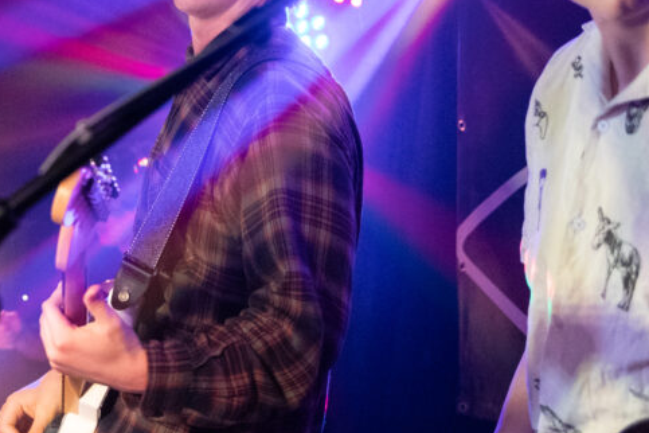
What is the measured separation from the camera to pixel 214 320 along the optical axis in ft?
6.73

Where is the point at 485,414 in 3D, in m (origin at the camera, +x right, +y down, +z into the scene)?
(0.59, 0.73, 3.80)

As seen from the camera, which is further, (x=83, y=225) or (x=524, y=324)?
(x=524, y=324)

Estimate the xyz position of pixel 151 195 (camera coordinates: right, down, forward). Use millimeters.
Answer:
(-400, -47, 2220)

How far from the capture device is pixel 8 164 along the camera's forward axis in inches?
224

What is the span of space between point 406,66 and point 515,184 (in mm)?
767

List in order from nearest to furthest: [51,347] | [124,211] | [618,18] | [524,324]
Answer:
[618,18] → [51,347] → [124,211] → [524,324]

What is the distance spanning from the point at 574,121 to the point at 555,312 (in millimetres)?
352

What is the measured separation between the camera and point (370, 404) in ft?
14.0

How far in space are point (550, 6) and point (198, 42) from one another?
1732 mm

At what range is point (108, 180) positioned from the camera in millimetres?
2291

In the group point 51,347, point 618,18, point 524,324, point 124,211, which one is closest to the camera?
point 618,18

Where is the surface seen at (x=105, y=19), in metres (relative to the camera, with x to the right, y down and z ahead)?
(-1.31, -1.18, 5.69)

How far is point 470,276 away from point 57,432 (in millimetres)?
1970

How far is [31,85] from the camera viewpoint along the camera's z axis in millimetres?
5716

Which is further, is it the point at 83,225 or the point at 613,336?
the point at 83,225

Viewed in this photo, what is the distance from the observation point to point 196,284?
2052mm

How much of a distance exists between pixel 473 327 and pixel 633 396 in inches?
87.9

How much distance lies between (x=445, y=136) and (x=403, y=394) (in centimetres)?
108

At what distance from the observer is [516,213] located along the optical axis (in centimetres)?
376

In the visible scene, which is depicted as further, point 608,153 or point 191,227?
point 191,227

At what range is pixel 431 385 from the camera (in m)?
4.09

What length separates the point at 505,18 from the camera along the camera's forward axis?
3.80 metres
